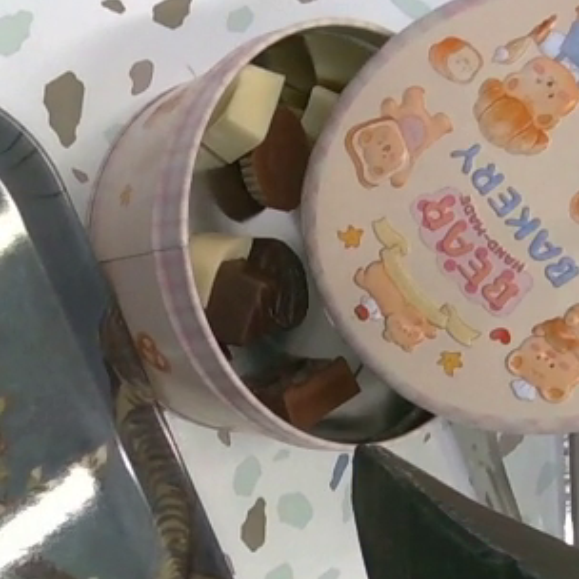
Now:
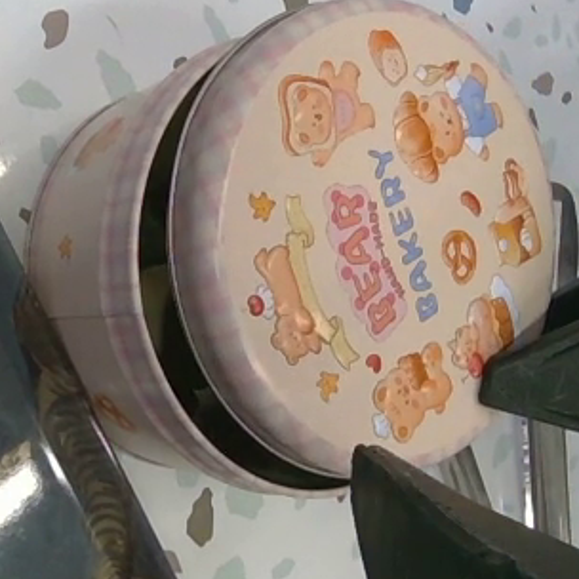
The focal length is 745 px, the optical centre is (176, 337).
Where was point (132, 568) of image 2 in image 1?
[192, 565]
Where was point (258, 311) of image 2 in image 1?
moved
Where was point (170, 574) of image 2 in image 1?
[227, 573]
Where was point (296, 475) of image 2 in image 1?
moved
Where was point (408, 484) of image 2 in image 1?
on the gripper
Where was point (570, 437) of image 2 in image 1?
out of view
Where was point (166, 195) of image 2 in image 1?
moved
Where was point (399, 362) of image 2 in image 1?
moved
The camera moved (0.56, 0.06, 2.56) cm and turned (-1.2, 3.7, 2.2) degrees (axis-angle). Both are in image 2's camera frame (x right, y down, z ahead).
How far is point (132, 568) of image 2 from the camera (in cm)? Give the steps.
Same point in image 1: (192, 565)
Lens distortion: small
With the camera's turn undone = (192, 565) rotated by (1.2, -3.7, -2.2) degrees = (152, 548)
Shift in x = 152 - 132 = 20 px
Pixels from centre = 152 - 176 = -24 px
Depth = (focal length * move right - pixels from centre * move ahead) / shift = (745 * 0.56 - (-24) * 2.56) / 20 = (417.2 - (-61.44)) / 20 = 478.64 / 20 = 23.9 cm
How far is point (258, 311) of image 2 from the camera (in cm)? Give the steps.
Same point in image 1: it moved, so can't triangulate
Depth by eye ≈ 17.6 cm
